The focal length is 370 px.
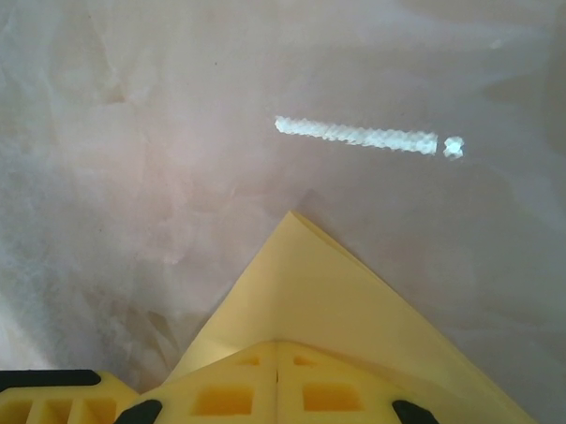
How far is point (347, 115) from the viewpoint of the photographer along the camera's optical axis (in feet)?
0.228

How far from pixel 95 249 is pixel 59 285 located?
35 mm

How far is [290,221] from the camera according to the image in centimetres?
8.0

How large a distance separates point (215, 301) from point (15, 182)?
0.102 metres

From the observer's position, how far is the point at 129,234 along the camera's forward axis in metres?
0.112

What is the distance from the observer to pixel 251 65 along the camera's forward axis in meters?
0.077

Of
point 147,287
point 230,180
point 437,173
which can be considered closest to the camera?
point 437,173

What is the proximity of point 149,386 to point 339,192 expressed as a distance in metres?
0.102

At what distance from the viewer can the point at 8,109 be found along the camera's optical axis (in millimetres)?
130

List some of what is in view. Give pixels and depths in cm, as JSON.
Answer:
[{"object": "table", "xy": [165, 133], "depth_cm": 9.4}, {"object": "paper", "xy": [324, 292], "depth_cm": 8.0}]

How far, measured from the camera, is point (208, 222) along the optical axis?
0.094 metres

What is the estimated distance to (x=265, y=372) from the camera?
72 millimetres

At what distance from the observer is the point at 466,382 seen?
0.069 metres

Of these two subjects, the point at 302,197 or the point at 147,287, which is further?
the point at 147,287

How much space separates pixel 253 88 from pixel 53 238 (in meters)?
0.104

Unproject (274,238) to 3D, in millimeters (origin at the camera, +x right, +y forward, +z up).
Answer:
(-2, 83, -6)

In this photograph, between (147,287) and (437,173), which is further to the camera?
(147,287)

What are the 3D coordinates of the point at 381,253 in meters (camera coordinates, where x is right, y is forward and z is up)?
(0.019, 0.072, -0.008)
